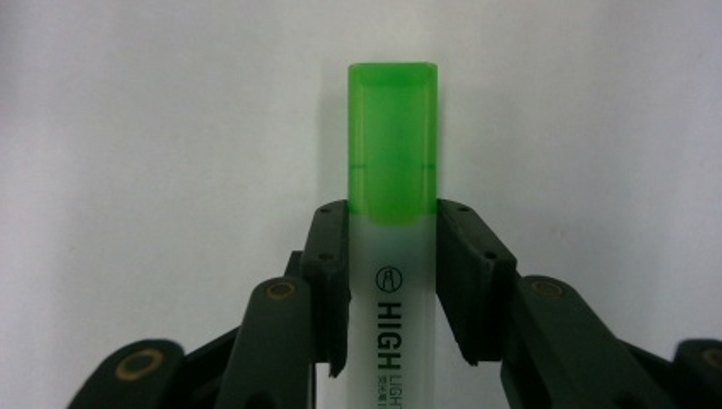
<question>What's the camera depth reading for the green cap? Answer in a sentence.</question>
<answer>The estimated depth of the green cap from the camera is 3.4 inches.</answer>
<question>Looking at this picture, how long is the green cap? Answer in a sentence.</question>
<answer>The longest visible dimension of the green cap is 1.5 inches.</answer>
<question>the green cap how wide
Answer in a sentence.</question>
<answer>Edge to edge, the green cap spans 0.8 inches.</answer>
